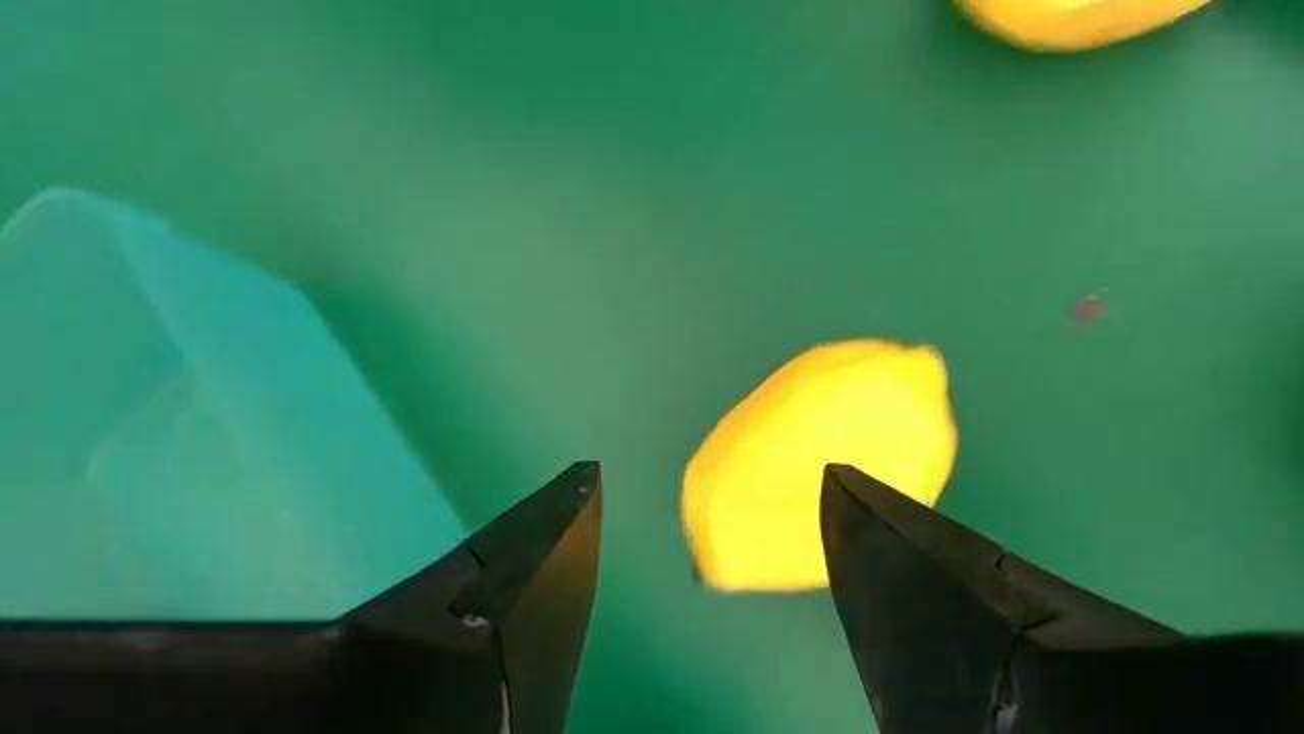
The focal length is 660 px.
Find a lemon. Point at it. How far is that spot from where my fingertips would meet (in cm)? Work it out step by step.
Where the fingertips would meet: pixel (719, 489), depth ≈ 11.0 cm
Lemon: pixel (848, 406), depth ≈ 13.0 cm
Ahead = object depth − fingertip depth = 13.0 − 11.0 = 2.0 cm
Right of the fingertips ≈ 2.7 cm
Down from the fingertips ≈ -1.3 cm
Total distance = √(ahead² + right² + down²) = √(2.0² + 2.7² + (-1.3)²) = 3.6 cm
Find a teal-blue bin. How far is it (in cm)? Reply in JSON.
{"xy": [219, 492], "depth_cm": 21.5}
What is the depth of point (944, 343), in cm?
16.8
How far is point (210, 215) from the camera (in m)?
0.227
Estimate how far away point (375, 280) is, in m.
0.209
